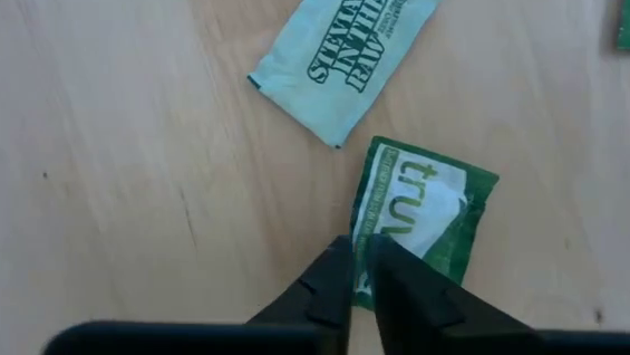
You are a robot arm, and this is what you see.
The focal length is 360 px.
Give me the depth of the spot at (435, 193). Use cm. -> Somewhere near 8 centimeters.
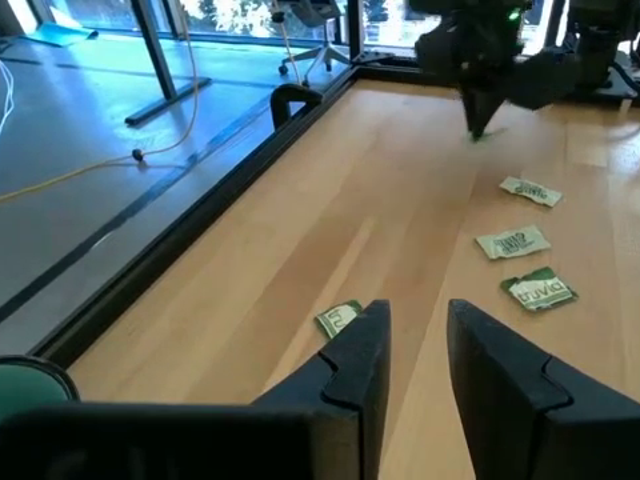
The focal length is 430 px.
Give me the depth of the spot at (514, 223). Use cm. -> Somewhere near 41 centimeters.
